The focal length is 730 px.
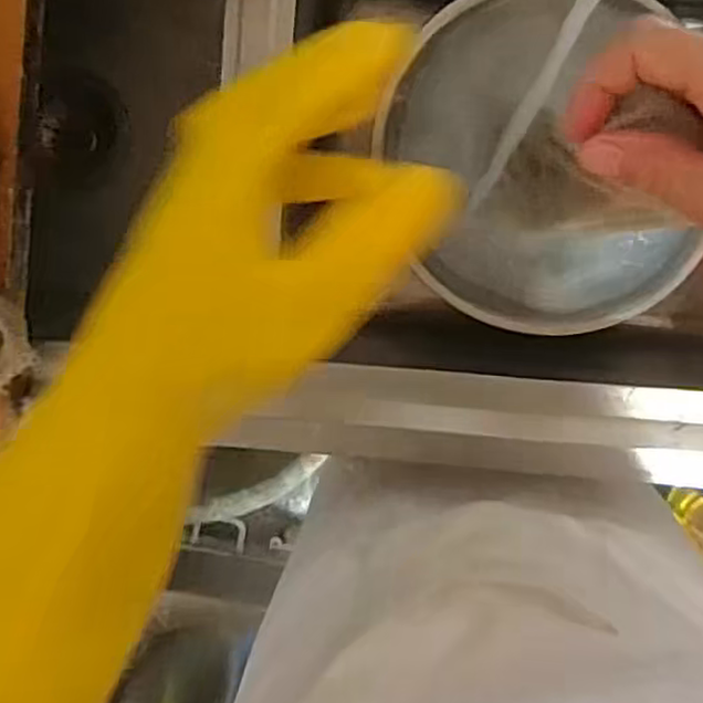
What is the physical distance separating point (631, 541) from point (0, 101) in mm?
520

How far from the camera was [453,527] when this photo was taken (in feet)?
1.551

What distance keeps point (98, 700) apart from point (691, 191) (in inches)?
11.32

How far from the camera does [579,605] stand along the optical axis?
1.271ft

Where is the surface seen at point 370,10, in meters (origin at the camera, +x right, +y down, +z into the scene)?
(0.018, -0.325, 0.650)

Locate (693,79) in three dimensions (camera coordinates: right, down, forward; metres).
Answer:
(0.110, -0.087, 0.212)

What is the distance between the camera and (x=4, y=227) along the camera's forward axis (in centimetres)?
52.5

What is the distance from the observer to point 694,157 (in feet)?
0.746

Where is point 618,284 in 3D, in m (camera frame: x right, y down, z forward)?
(0.226, -0.058, 0.596)

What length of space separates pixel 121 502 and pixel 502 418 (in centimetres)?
45.3

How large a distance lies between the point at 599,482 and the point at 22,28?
21.23 inches

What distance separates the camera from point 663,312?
27.22 inches

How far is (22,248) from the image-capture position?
0.545 metres

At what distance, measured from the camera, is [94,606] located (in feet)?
0.993

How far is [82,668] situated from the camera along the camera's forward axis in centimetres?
30.8

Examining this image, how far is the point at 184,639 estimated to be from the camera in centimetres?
116.0
